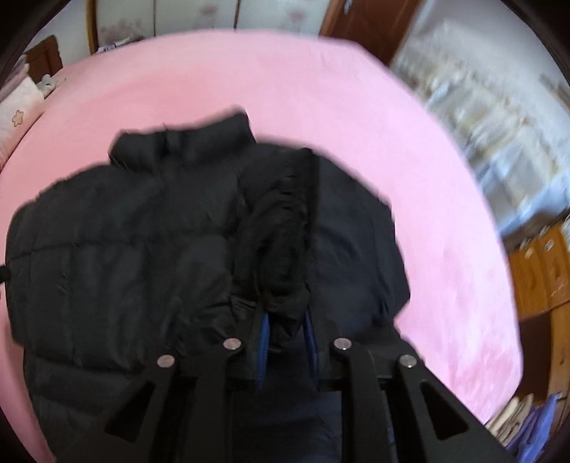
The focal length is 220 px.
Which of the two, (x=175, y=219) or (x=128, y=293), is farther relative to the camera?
(x=175, y=219)

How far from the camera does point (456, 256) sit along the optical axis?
0.291 meters

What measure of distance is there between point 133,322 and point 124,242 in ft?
0.267

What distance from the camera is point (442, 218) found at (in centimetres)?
31.8

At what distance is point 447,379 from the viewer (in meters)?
0.207

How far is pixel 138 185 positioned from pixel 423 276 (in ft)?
1.259

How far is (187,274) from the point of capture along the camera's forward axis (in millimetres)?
163

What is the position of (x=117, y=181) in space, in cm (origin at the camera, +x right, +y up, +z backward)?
(-20.7, 7.8, -20.2)

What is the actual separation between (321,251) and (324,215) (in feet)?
0.128

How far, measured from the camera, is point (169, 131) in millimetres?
231

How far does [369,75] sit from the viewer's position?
1.928 feet

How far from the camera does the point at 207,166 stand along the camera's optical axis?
0.229m

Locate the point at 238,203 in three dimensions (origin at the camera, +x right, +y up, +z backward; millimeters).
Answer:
(-44, 39, -201)

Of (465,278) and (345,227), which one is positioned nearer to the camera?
(345,227)

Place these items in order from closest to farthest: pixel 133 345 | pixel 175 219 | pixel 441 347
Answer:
pixel 133 345 → pixel 175 219 → pixel 441 347

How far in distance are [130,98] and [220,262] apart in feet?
1.654

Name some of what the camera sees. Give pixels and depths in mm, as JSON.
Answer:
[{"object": "jacket", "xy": [124, 249], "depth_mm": 170}]

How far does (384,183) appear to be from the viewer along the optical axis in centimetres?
31.9
